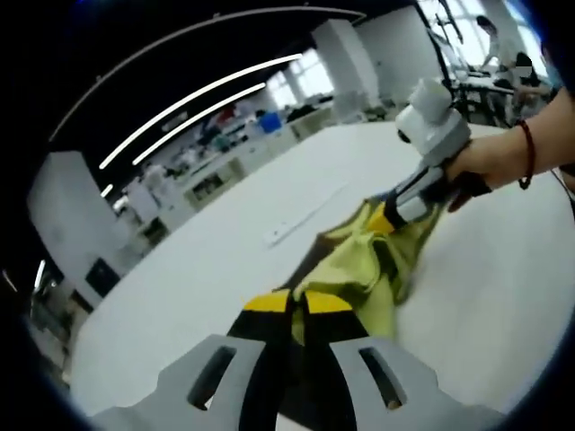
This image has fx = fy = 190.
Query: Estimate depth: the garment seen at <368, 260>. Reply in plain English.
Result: Seen from the camera, the garment seen at <368, 260> lies at a depth of 0.173 m.
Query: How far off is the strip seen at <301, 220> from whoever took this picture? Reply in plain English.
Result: The strip seen at <301, 220> has a depth from the camera of 0.418 m.
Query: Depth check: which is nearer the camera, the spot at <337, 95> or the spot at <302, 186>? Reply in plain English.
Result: Comparing how far the spot at <337, 95> and the spot at <302, 186> are from the camera, the nearer is the spot at <302, 186>.
